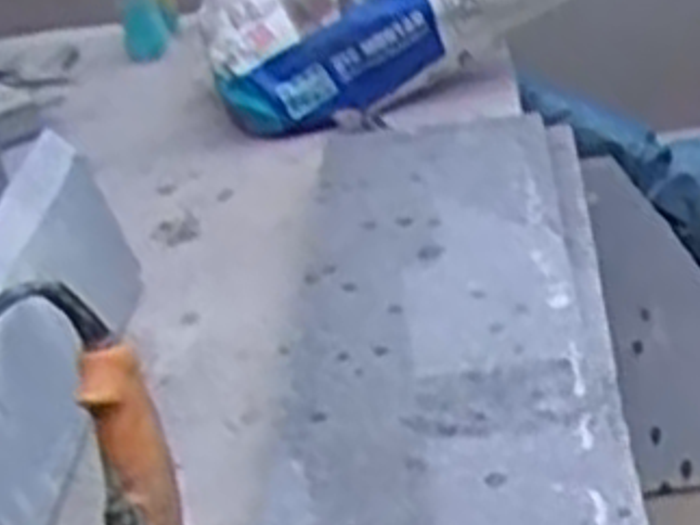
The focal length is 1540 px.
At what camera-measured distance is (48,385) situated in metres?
1.091

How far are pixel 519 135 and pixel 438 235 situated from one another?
0.592 feet

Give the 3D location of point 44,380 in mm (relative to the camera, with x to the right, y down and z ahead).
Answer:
(-205, 79, 1089)

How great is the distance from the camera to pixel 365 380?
1067mm

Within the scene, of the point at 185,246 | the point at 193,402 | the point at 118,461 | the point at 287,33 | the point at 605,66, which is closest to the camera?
the point at 118,461

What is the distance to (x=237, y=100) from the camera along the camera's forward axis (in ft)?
4.868

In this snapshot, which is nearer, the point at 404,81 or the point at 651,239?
the point at 404,81

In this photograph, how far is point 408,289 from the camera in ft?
3.836

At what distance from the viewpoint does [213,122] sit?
5.415 feet

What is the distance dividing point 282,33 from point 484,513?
0.688 metres

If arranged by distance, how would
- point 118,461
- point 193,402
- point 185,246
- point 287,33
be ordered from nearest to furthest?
point 118,461, point 193,402, point 185,246, point 287,33

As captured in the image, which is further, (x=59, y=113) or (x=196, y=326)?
(x=59, y=113)

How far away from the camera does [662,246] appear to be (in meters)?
2.059

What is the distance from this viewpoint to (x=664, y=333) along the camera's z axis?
6.667 ft

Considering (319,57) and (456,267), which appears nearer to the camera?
(456,267)

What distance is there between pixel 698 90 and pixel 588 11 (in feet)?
0.733

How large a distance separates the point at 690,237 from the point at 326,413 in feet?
3.786

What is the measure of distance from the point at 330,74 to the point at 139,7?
0.347m

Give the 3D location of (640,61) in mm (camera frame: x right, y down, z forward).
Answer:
(391, -271, 2043)

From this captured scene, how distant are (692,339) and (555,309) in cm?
97.2

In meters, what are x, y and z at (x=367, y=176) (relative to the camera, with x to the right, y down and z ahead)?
(0.015, -0.075, 1.352)

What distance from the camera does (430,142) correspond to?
1.396m

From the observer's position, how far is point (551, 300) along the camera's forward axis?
3.713 ft
